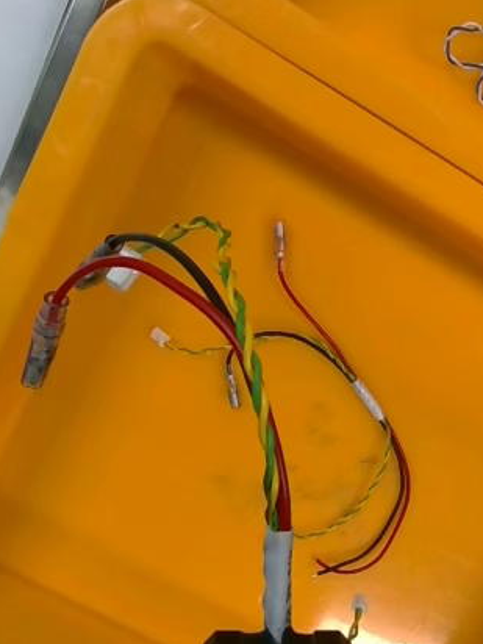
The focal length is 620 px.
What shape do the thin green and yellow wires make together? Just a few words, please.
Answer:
A twisted spiral, like a rope
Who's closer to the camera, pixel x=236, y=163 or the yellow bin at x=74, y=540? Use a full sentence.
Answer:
Of the yellow bin at x=74, y=540 and pixel x=236, y=163, the one nearer the lens is pixel x=236, y=163.
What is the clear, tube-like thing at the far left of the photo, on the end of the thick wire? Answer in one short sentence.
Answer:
It is a wire terminal connector covered by a clear plastic sleeve.
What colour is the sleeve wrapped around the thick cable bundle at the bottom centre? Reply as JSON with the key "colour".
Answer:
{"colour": "white"}
